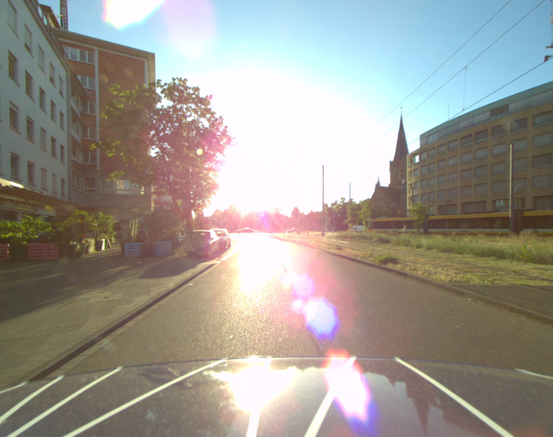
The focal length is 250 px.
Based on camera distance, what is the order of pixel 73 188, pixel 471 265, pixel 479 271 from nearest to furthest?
pixel 479 271 → pixel 471 265 → pixel 73 188

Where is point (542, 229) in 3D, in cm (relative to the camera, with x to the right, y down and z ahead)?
(3016, 139, 2925)

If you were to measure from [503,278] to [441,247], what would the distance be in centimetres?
753

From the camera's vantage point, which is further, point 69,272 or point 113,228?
point 113,228

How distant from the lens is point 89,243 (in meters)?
14.9

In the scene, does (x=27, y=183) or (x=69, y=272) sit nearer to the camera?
(x=69, y=272)

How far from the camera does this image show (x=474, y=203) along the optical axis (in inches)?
2100

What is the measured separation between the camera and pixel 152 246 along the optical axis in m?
13.5

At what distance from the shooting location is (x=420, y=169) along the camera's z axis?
66.6 metres

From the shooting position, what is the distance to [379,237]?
22493mm

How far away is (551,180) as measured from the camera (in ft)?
142

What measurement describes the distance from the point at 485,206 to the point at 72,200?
67.6 m

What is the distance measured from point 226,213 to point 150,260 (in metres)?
64.4

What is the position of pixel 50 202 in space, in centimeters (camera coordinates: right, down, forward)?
(-1719, -115, 1845)

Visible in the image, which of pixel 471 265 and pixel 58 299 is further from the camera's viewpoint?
pixel 471 265

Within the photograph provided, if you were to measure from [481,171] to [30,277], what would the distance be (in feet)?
220

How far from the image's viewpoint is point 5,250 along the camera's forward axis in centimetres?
1133

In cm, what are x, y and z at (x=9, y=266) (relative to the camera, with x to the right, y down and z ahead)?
(-1144, 208, 1023)

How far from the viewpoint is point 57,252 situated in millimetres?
12075

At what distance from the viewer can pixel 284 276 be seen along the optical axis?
842 centimetres

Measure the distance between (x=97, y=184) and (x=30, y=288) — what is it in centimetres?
2493

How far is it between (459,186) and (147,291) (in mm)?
65873

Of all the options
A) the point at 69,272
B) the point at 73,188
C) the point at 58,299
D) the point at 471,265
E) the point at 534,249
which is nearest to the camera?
the point at 58,299
